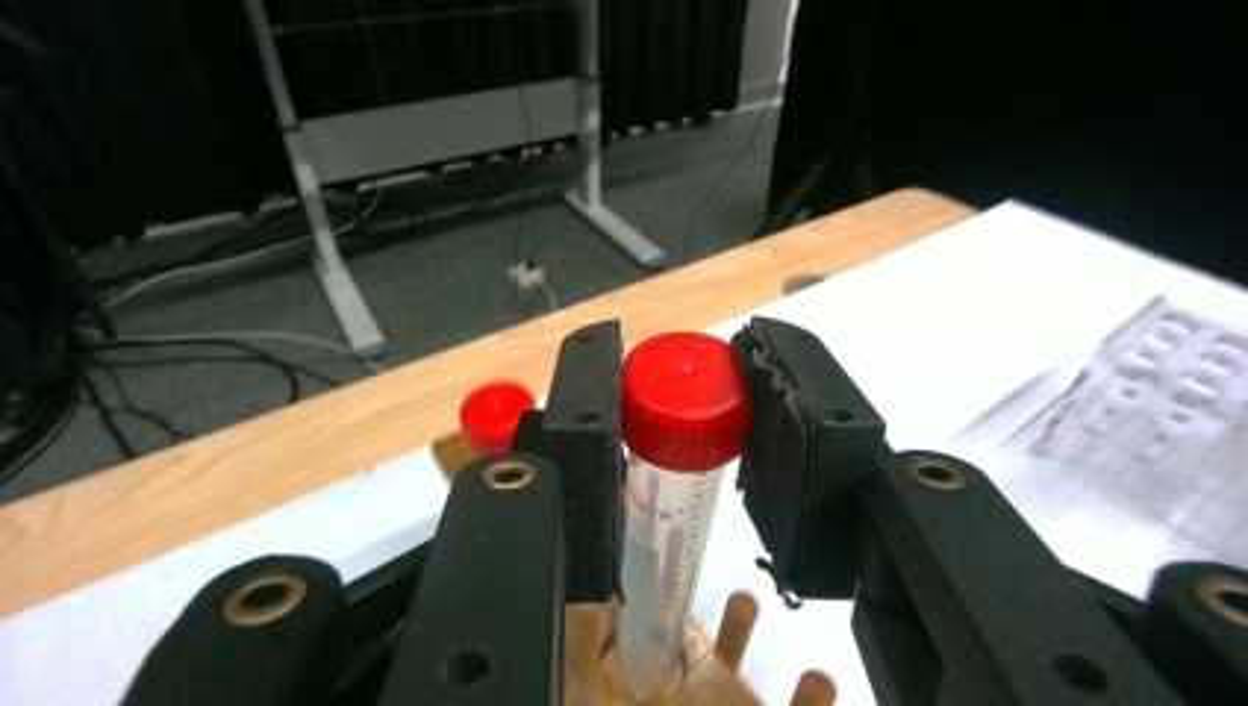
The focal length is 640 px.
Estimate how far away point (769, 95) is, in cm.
276.3
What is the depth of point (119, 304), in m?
1.542
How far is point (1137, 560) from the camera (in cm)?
29.4
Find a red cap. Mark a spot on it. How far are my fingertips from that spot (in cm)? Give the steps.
Where the fingertips would meet: pixel (678, 396), depth ~ 11.4 cm
Red cap: pixel (687, 398), depth ~ 8.8 cm
Ahead = object depth - fingertip depth = 8.8 - 11.4 = -2.6 cm
Right of the fingertips ~ -0.1 cm
Down from the fingertips ~ -0.1 cm
Distance = sqrt(ahead**2 + right**2 + down**2) = sqrt((-2.6)**2 + (-0.1)**2 + (-0.1)**2) = 2.6 cm
